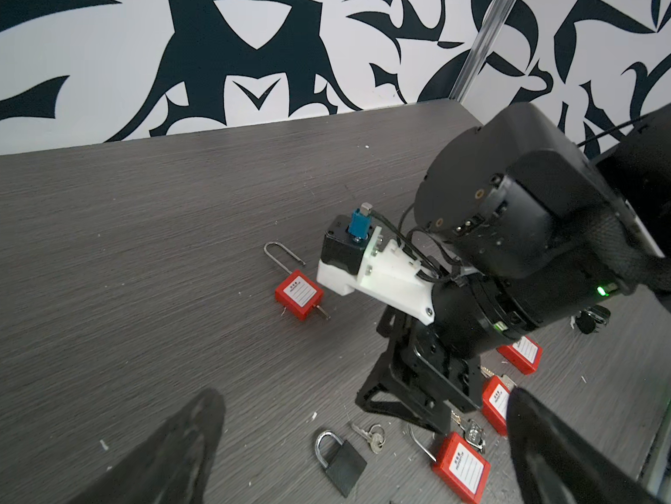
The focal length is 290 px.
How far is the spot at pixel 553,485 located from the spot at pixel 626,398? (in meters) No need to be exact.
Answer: Around 0.49 meters.
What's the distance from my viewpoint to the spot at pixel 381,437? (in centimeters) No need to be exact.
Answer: Around 31 centimeters.
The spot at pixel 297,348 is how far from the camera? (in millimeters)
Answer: Around 343 millimeters.
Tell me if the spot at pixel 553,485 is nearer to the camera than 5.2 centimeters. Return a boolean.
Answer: False
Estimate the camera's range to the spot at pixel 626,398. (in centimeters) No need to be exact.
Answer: Around 39 centimeters.
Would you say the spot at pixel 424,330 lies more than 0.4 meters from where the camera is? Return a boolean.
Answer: False
